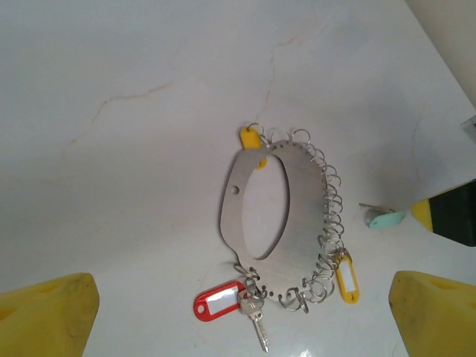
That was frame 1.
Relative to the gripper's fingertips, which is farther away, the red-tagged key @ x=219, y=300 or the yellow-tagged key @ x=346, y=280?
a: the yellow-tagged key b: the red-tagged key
a
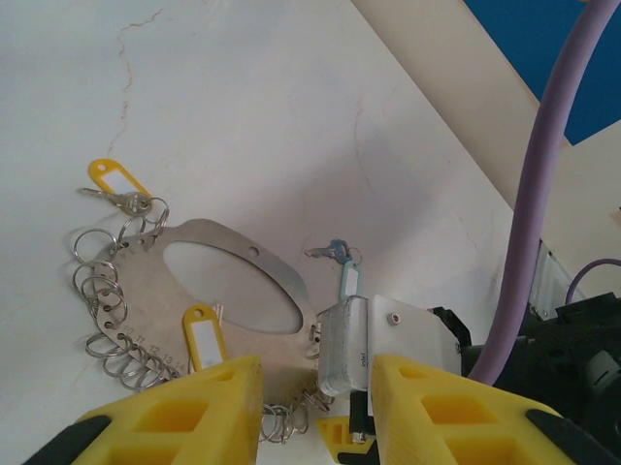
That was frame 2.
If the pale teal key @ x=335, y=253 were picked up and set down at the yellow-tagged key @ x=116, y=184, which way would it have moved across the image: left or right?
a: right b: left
b
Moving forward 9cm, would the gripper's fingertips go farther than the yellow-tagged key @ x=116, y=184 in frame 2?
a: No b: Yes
a
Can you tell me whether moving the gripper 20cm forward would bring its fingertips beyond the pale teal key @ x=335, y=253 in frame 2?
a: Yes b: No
b
